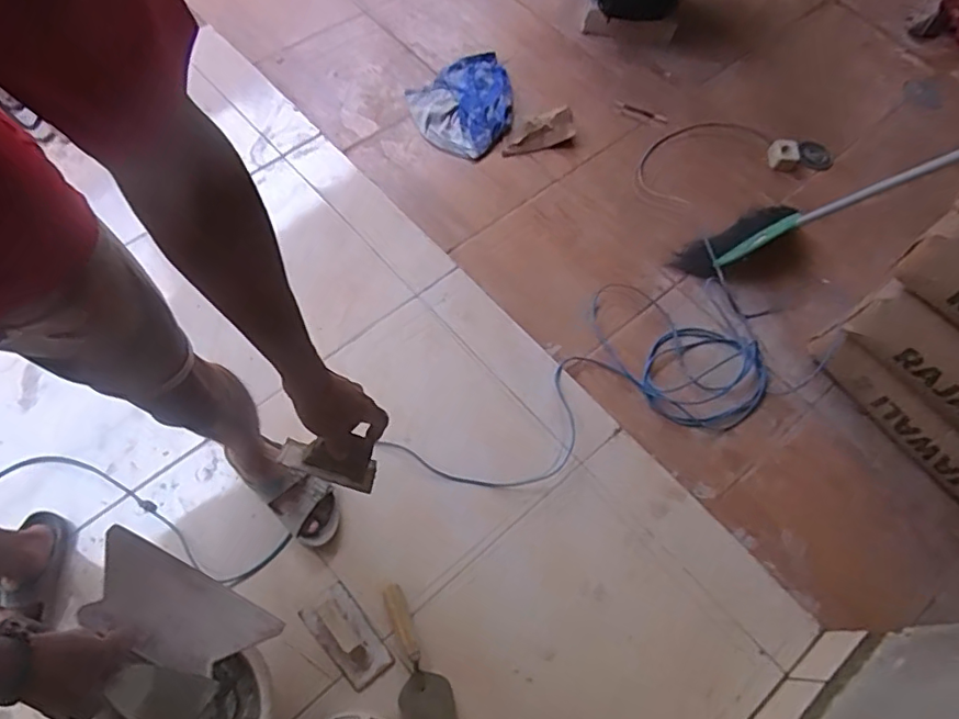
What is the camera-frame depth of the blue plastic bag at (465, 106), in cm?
154.9
